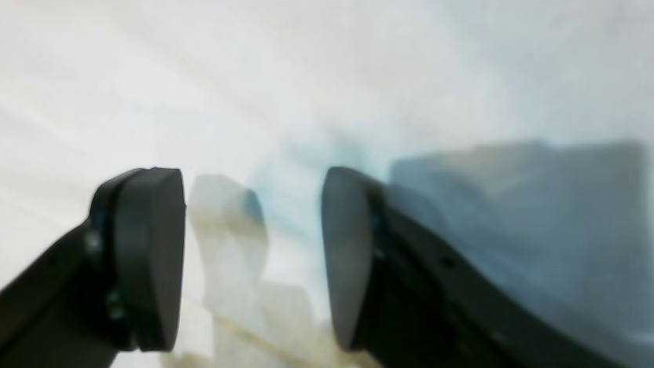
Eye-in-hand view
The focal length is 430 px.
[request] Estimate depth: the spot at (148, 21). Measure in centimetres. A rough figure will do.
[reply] 14
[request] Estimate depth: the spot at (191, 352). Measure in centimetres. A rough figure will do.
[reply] 15
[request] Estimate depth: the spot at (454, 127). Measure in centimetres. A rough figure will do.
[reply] 11
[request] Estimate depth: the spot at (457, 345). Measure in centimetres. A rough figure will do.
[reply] 7
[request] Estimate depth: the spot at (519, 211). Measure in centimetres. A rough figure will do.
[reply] 10
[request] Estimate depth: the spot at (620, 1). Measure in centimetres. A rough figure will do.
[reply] 9
